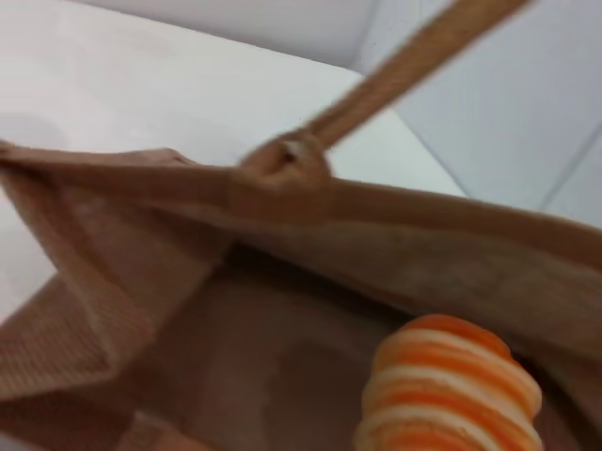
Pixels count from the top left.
Of the surface at (x=365, y=48) and the surface at (x=547, y=20), the shallower in depth is the surface at (x=547, y=20).
From the viewpoint of this photo, the surface at (x=580, y=196) is 50 cm away.
A straight line from the surface at (x=102, y=90) to the surface at (x=547, y=20) would be 41 cm long.
From the camera's viewpoint, the farther of the surface at (x=102, y=90) and the surface at (x=31, y=123) is the surface at (x=102, y=90).
The image puts the surface at (x=520, y=37) at a depth of 56 cm.
